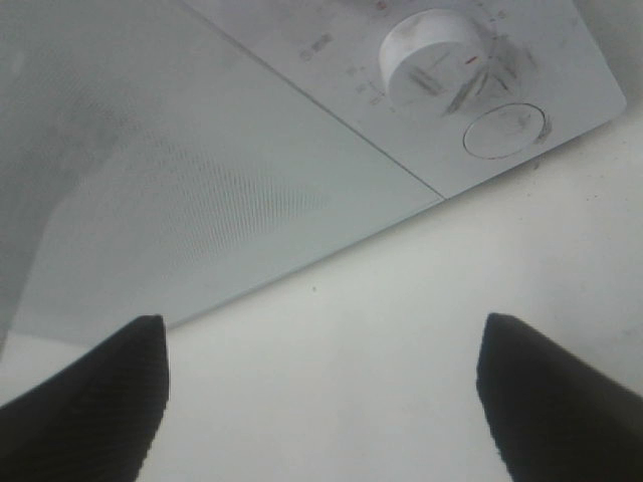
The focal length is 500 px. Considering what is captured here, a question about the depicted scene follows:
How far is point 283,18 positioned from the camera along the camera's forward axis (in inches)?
6.69

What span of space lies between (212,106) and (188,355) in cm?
26.2

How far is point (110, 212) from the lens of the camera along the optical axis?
0.854ft

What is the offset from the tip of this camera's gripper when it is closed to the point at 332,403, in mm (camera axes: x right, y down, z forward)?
(6, 74, 171)

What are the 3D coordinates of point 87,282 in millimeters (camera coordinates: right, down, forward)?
(-152, 40, 329)

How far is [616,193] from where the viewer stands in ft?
0.754

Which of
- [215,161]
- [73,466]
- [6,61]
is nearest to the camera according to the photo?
[73,466]

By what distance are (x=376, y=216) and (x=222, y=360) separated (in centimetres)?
17.6

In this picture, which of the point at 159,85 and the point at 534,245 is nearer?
the point at 159,85

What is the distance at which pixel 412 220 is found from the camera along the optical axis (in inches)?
11.91

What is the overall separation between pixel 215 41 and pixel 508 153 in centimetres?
14.4

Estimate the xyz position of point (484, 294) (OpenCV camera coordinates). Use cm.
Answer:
(8.2, 3.7, 25.4)

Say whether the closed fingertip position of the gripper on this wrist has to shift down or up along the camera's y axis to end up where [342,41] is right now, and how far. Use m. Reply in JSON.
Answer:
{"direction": "up", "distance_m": 0.096}

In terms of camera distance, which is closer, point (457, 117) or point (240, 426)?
point (457, 117)

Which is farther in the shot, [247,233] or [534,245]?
[247,233]

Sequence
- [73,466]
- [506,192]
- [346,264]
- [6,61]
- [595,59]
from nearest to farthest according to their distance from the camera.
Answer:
[73,466], [6,61], [595,59], [506,192], [346,264]

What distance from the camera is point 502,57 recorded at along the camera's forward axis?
0.627 feet

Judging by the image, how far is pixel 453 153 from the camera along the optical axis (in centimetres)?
23.7

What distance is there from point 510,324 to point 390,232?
20.2cm

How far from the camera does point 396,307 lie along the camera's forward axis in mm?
287

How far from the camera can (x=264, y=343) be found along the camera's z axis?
35.1cm

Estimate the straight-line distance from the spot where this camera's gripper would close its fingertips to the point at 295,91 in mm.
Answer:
114

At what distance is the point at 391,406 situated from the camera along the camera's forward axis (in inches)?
10.45

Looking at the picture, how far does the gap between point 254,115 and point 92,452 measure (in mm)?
149

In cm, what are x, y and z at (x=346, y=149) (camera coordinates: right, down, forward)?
(1.1, -3.3, 23.0)

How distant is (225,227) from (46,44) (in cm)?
13.2

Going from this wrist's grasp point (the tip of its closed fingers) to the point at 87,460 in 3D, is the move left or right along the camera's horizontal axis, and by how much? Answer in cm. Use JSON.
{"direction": "left", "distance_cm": 3.9}
